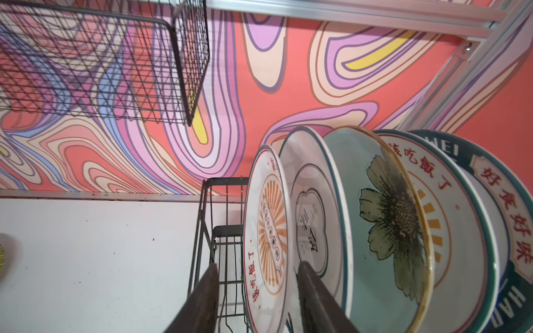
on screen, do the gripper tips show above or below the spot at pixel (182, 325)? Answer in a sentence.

In the camera image, the gripper tips are above the spot at pixel (182, 325).

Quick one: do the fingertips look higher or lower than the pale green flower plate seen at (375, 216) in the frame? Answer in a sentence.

In the frame, the fingertips appear lower than the pale green flower plate seen at (375, 216).

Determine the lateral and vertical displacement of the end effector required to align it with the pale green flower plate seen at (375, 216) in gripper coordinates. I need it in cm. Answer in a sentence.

The in-plane displacement from the gripper axis to the pale green flower plate seen at (375, 216) amounts to 10.0 cm to the right and 2.4 cm down.

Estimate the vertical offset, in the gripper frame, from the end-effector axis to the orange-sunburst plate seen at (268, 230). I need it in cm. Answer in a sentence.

The up/down offset of the orange-sunburst plate seen at (268, 230) from the tool axis, in the end effector's frame, is 6.0 cm down.

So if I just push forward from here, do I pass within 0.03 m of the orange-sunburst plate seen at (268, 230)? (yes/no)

no

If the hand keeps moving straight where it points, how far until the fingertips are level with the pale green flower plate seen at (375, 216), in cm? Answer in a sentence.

Measured along the approach axis, the fingertips are short of the pale green flower plate seen at (375, 216) by 7.0 cm.

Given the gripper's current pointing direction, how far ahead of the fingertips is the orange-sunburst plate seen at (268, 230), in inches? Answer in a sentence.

The forward offset of the orange-sunburst plate seen at (268, 230) from the gripper's fingertips along the tool axis is 3.5 in.

